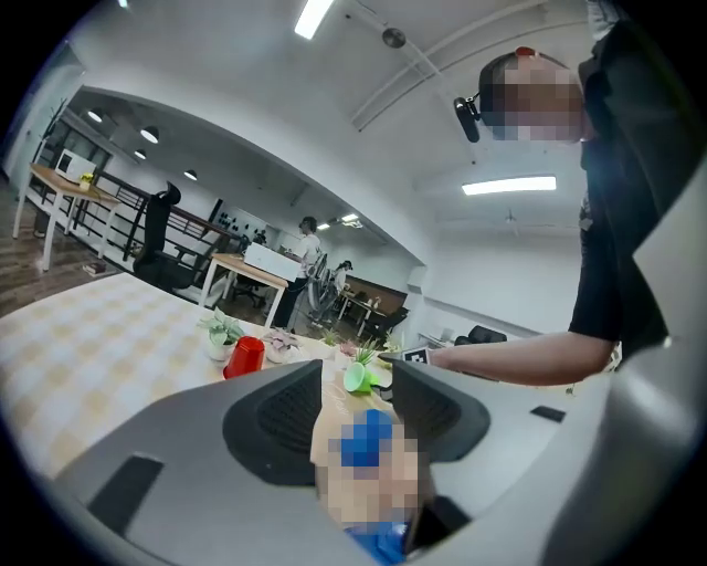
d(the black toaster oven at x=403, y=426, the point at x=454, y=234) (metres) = no black toaster oven in this image
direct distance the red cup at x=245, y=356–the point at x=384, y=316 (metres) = 3.7
